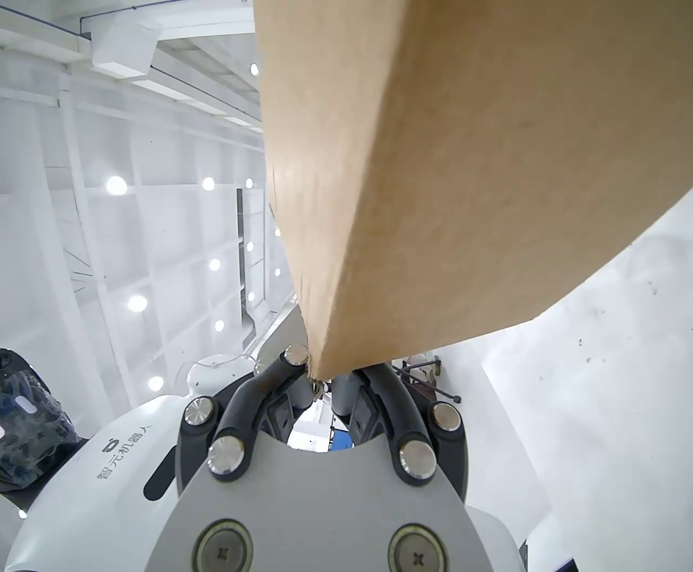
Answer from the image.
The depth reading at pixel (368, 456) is 0.06 metres.
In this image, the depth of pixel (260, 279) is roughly 5.49 metres.
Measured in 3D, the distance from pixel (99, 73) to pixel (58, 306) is 2.44 metres.
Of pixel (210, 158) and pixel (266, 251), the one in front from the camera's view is pixel (210, 158).
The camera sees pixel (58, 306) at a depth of 2.36 metres.
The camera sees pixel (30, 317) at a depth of 2.18 metres.
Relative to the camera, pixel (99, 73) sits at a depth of 2.49 metres.
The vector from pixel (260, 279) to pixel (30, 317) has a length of 3.53 metres.
